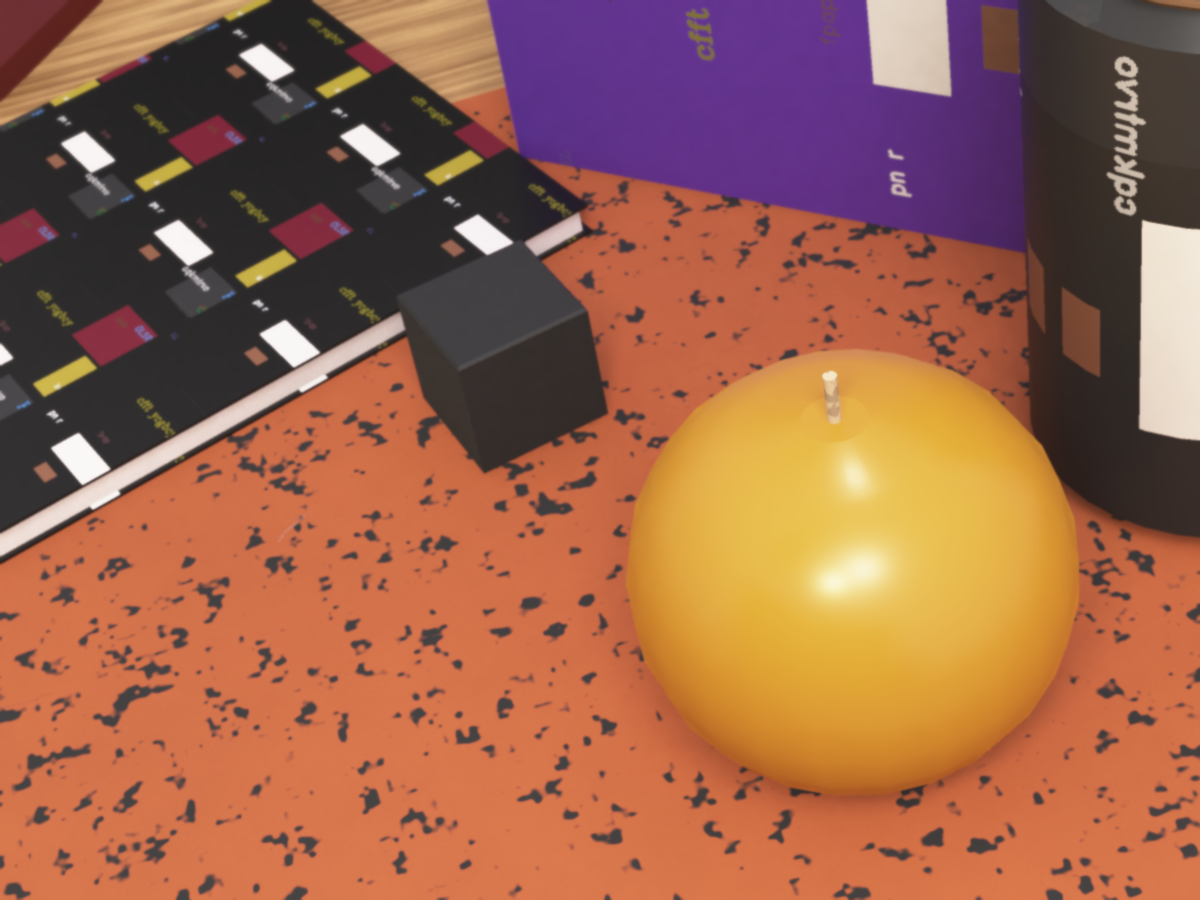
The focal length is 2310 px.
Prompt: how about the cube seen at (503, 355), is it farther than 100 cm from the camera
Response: no

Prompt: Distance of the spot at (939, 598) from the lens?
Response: 39.2 cm

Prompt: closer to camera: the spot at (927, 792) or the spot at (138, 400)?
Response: the spot at (927, 792)

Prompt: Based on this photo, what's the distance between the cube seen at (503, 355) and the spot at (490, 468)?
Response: 3.1 cm

